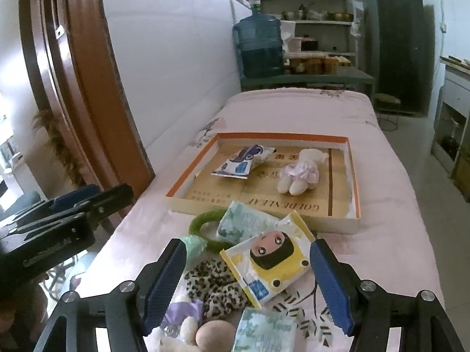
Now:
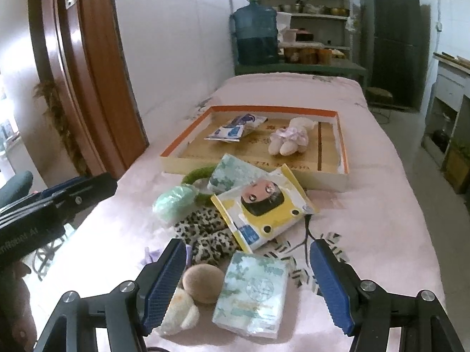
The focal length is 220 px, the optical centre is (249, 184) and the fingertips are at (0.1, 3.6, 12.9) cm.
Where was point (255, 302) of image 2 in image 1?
out of view
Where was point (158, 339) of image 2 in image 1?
out of view
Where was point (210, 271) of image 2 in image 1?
[222, 327]
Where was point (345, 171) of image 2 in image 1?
[357, 215]
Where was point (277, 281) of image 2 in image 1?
[285, 337]
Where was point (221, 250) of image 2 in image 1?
[232, 307]
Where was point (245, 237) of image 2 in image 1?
[255, 293]
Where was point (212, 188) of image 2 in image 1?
[221, 238]
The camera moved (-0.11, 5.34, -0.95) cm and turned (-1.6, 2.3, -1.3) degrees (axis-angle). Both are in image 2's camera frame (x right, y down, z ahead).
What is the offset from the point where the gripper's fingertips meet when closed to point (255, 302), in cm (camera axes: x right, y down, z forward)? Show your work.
Match in image 1: out of view, so can't triangulate
Depth by eye ≈ 16.9 cm
Right of the camera ≈ 0.5 cm
Down from the camera ≈ 10.2 cm
Offset = (right, down, depth) − fingertips = (0.5, 10.2, 16.9) − (0.1, 3.6, 12.9) = (0.4, 6.6, 4.0) cm
Between the fingers? no
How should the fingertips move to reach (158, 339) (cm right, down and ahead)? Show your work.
Match in image 1: out of view, so can't triangulate
Depth by eye ≈ 15.5 cm
Right of the camera ≈ -8.6 cm
Down from the camera ≈ 14.7 cm
Offset = (right, down, depth) − fingertips = (-8.6, 14.7, 15.5) − (0.1, 3.6, 12.9) = (-8.7, 11.1, 2.6) cm
Between the fingers? no
